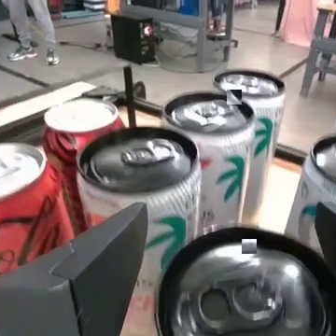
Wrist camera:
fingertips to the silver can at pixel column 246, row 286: 26mm
